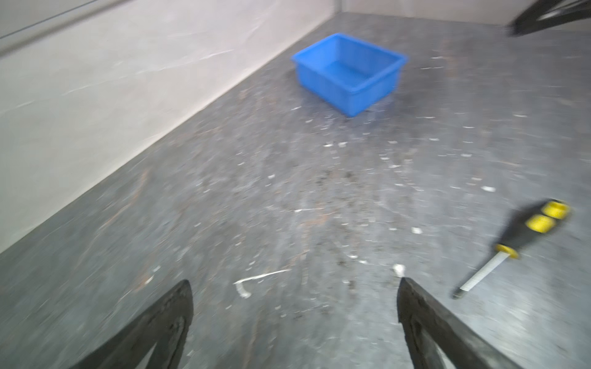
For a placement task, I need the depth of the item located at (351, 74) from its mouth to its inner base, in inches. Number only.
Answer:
2.2
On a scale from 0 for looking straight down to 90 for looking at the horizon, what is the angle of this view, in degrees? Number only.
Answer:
38
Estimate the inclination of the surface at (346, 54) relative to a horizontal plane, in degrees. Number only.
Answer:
82
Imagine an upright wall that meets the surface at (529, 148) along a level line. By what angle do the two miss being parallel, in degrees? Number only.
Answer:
90
